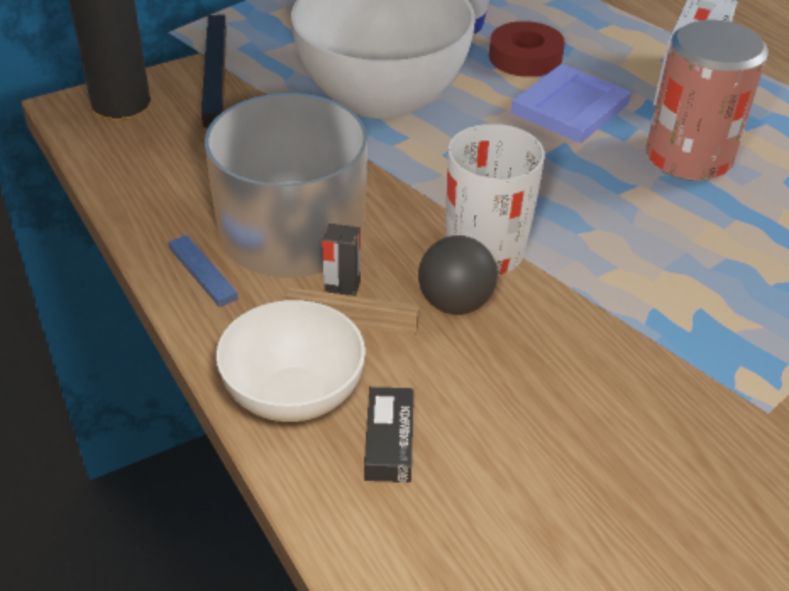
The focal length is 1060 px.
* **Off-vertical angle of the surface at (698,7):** 90 deg
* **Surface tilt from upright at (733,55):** 88 deg
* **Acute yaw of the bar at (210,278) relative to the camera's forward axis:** 37 deg
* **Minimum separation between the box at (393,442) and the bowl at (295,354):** 1.0 cm
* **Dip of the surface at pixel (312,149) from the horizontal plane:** 88 deg
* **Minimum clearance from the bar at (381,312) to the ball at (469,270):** 0.9 cm
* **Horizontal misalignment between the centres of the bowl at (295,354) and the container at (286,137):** 17.3 cm
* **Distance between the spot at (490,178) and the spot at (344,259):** 11.7 cm
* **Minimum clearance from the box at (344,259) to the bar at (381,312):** 1.7 cm
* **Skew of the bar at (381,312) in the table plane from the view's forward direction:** 81 deg
